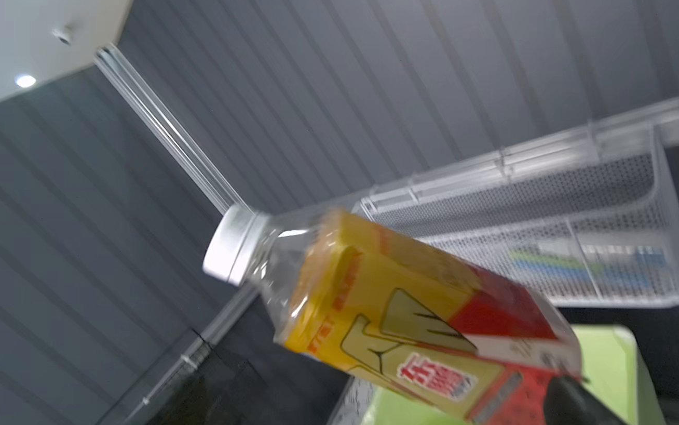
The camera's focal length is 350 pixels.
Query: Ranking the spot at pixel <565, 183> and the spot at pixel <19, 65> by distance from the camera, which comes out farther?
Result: The spot at pixel <19, 65>
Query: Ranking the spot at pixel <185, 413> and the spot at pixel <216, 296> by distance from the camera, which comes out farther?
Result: The spot at pixel <216, 296>
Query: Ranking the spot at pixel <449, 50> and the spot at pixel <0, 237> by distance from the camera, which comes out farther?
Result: The spot at pixel <0, 237>
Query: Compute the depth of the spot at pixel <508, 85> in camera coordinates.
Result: ~14.2 inches
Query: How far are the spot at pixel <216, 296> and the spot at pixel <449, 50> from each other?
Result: ~28.0 inches
